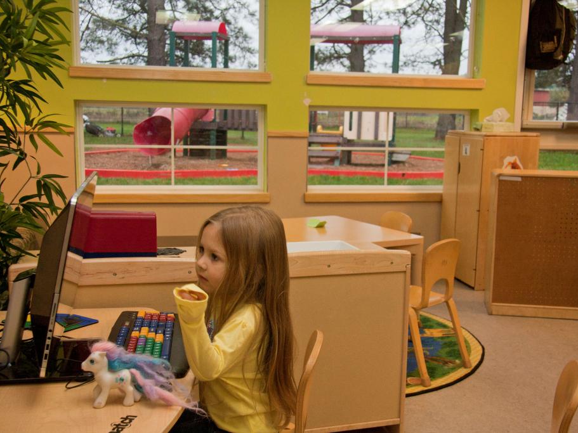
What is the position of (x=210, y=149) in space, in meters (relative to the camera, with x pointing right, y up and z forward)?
(-0.66, 0.56, 5.43)

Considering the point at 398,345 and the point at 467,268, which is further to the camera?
the point at 467,268

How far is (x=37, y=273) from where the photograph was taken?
154cm

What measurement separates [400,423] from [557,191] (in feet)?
7.84

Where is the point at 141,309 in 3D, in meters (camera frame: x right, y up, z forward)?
(-0.46, -0.29, 2.04)

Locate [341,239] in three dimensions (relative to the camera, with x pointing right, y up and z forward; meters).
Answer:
(0.29, -0.13, 3.55)

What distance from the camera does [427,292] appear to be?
3.32 meters

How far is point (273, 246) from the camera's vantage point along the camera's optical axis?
1620 mm

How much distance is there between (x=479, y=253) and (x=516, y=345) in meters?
1.22

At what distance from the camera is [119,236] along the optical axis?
220 cm

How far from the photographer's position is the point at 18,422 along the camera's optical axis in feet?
4.28

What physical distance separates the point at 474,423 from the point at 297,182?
9.37 feet

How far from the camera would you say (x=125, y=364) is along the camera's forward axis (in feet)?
4.60

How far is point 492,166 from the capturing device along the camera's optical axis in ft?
16.3

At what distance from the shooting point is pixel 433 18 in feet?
18.3

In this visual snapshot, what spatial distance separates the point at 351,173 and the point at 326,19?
133 cm

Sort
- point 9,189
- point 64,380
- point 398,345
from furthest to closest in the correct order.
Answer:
point 9,189 > point 398,345 > point 64,380

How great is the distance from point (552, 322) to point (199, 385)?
3.34 meters

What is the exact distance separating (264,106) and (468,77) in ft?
5.98

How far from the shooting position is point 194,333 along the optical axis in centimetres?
137

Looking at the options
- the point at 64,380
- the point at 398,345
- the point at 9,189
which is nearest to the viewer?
the point at 64,380

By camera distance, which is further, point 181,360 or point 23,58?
point 23,58
